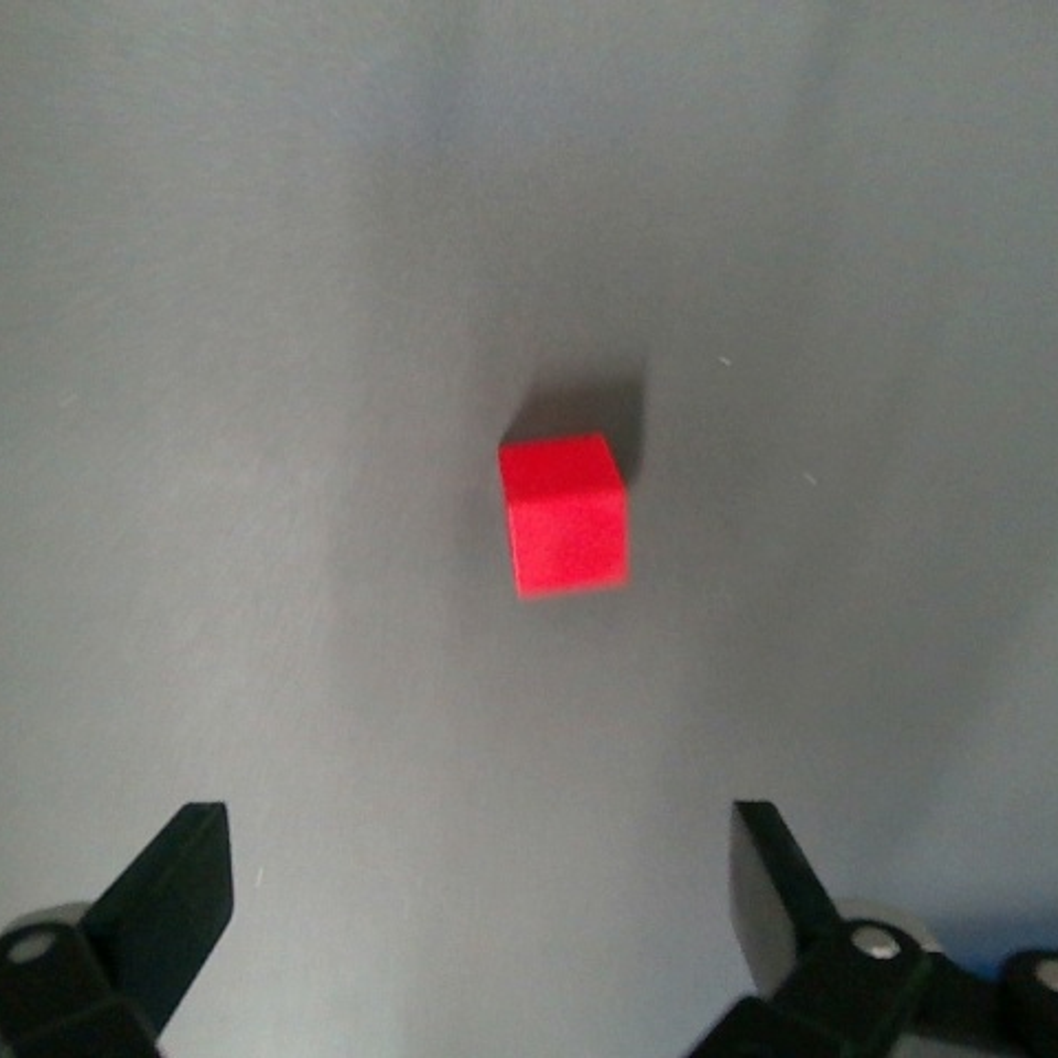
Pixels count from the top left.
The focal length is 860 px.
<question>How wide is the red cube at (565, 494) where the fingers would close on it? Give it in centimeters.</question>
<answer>About 3.5 centimeters</answer>
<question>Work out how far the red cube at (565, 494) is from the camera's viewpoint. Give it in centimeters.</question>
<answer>About 24.6 centimeters</answer>
